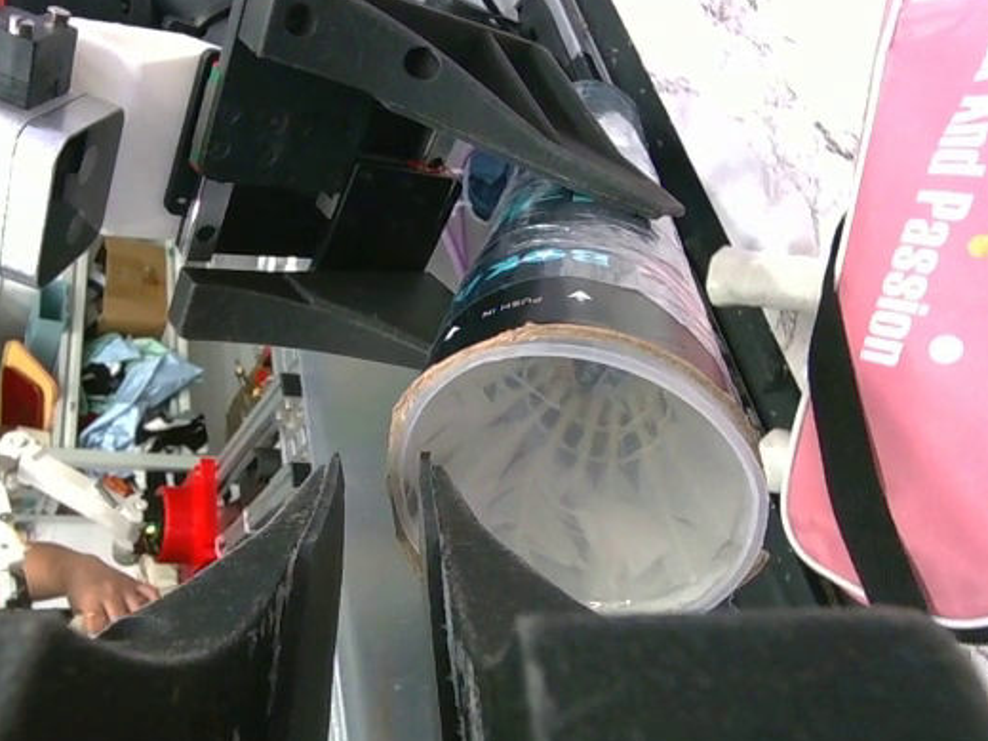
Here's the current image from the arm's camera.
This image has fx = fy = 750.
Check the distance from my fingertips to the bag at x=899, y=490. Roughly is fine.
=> roughly 22 cm
